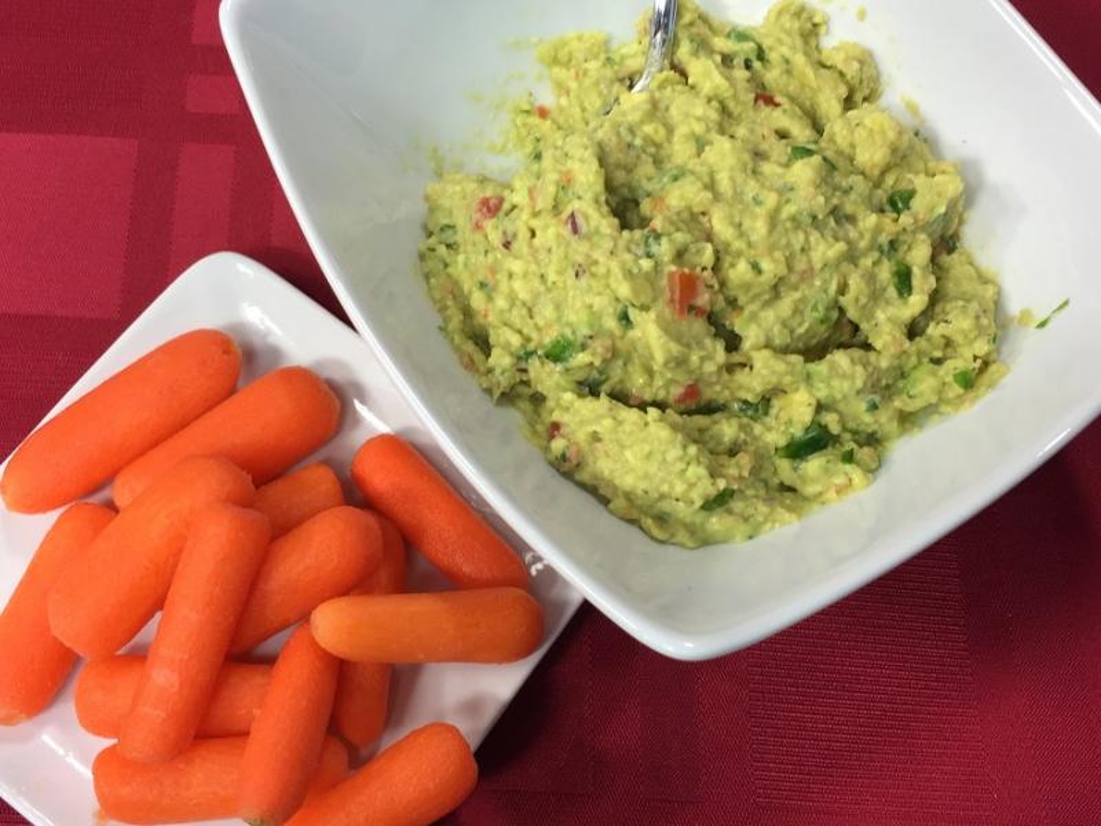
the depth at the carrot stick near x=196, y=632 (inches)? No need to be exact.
12 in
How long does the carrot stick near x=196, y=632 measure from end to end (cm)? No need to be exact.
5 cm
